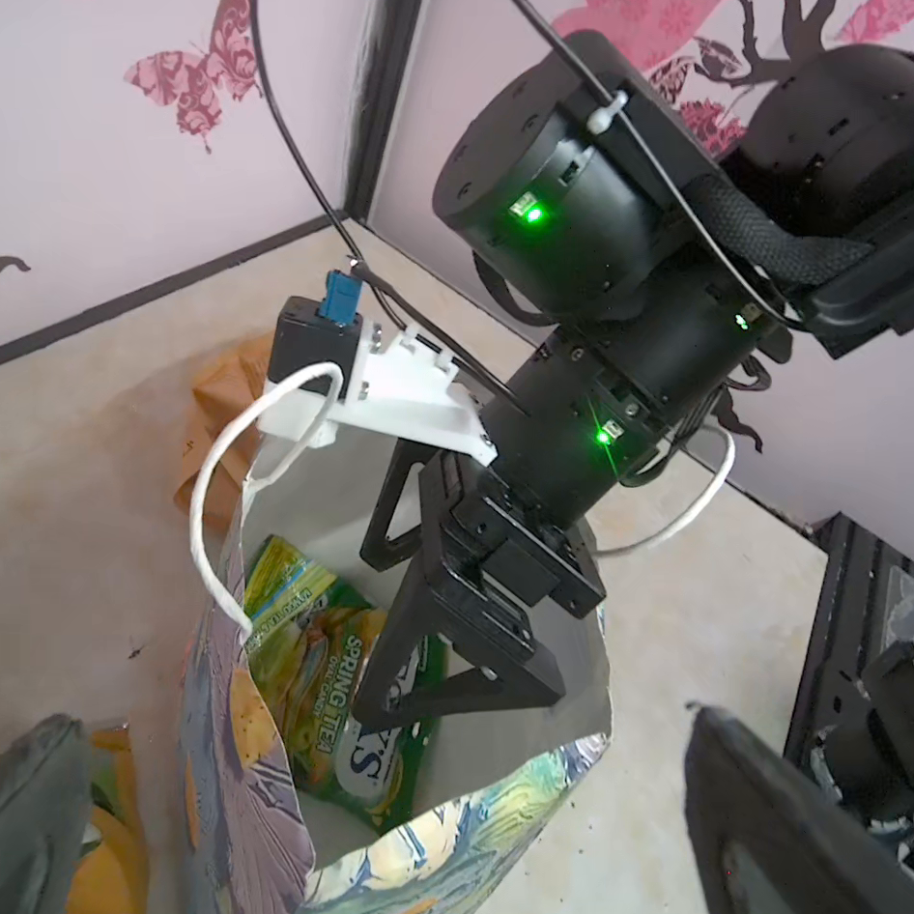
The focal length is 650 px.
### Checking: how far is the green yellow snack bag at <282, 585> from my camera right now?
It's roughly 41.5 cm from the lens.

